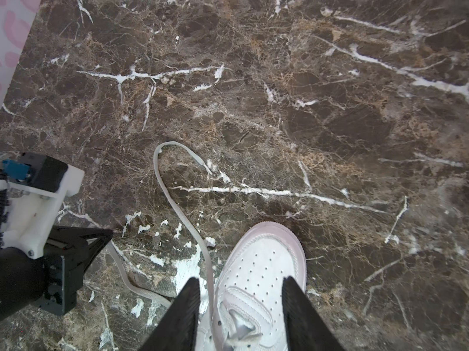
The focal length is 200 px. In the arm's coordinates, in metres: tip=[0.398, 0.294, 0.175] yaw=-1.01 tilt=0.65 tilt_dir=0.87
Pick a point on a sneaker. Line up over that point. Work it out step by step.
Sneaker: at (267, 257)
Spot straight below the gripper: (262, 245)
Gap right in the image ≈ 0.006 m
Gap up in the image ≈ -0.011 m
Image right, in the arm's axes = (cos(yaw), sin(yaw)) = (cos(-1.01), sin(-1.01)) = (0.532, -0.847)
Image up, in the arm's axes = (-sin(yaw), cos(yaw)) = (0.847, 0.532)
Move = gap right * image right + gap up * image up = 0.006 * (0.532, -0.847) + (-0.011) * (0.847, 0.532) = (-0.006, -0.011) m
Target = tip + move = (0.398, 0.294) + (-0.006, -0.011) = (0.392, 0.283) m
Distance to move = sqrt((-0.006)^2 + (-0.011)^2) = 0.013 m
Lined up already (within 0.02 m)? 0.013 < 0.02, so yes
